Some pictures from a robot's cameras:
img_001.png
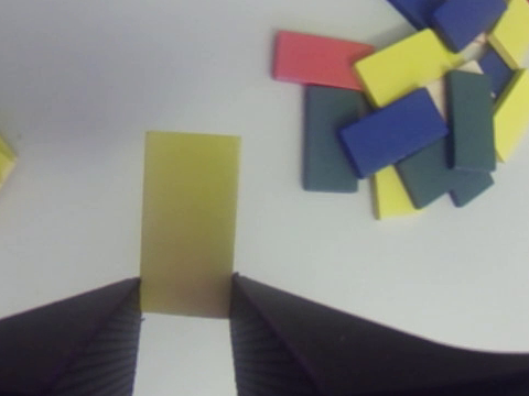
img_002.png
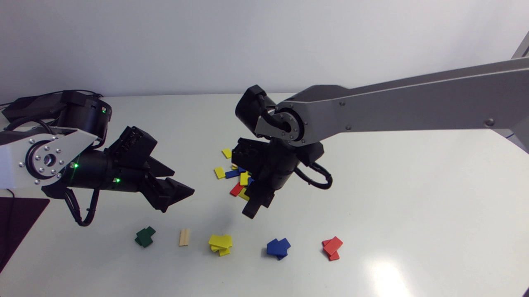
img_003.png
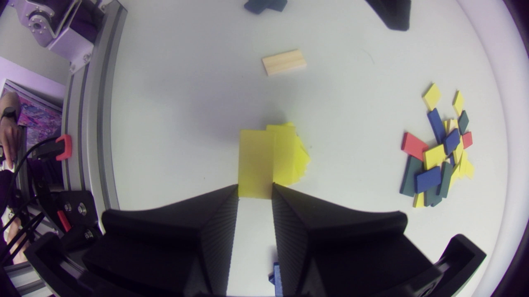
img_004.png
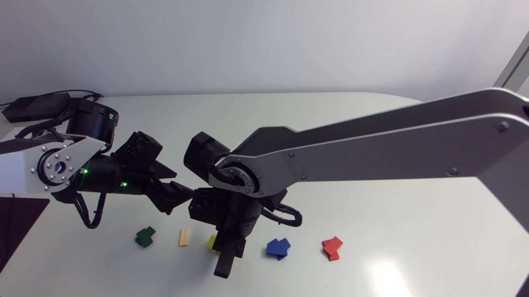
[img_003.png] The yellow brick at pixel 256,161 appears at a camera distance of 13.0 cm.
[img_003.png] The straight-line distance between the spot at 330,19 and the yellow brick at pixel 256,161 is 18.5 cm.
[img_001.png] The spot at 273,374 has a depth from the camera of 8.0 cm.
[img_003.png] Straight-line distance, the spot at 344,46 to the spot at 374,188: 15.4 cm.
